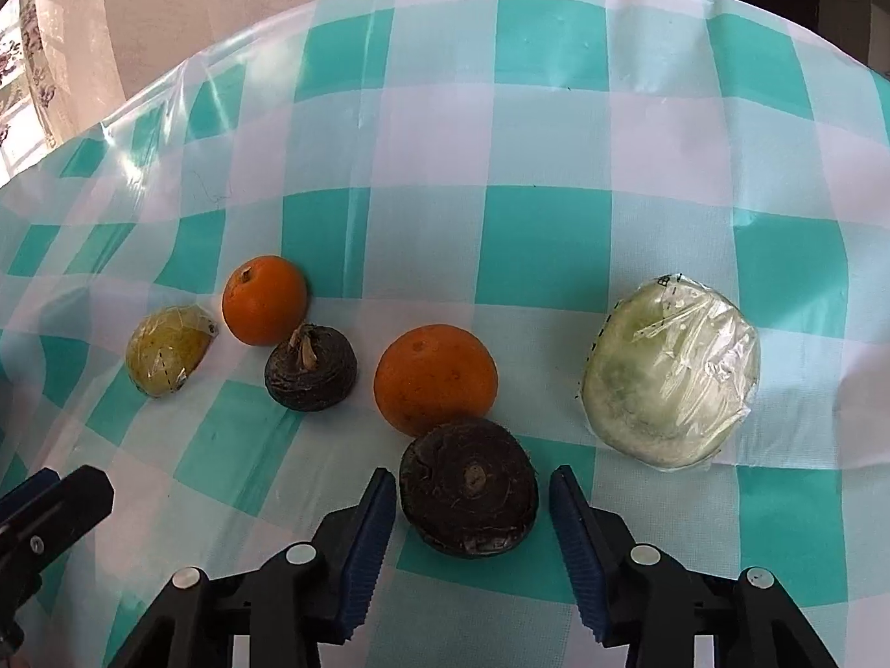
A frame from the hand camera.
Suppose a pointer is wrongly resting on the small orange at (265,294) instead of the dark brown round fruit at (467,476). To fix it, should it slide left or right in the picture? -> right
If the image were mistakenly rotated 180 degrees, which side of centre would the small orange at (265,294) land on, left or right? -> right
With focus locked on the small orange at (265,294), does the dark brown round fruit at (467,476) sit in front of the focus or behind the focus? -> in front of the focus
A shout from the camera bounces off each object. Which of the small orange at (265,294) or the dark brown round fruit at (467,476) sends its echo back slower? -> the small orange
